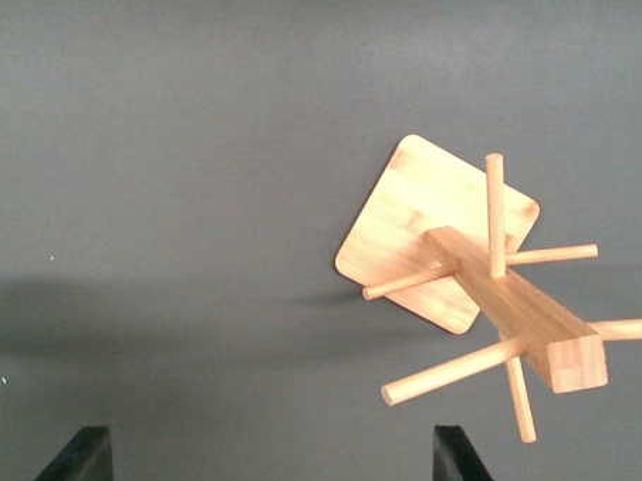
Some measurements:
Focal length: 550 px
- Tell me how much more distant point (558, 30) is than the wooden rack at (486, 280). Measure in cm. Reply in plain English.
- Point (558, 30) is 18.8 centimetres farther back.
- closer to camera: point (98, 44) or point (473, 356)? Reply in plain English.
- Point (473, 356).
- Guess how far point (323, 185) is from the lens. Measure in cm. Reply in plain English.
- That's 57.9 centimetres.
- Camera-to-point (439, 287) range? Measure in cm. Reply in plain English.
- 59.0 centimetres.
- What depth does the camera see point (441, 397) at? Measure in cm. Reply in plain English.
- About 61.5 centimetres from the camera.
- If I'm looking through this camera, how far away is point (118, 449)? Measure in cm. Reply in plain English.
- That's 62.6 centimetres.
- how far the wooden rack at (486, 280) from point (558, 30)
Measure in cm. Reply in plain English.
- roughly 32.6 centimetres
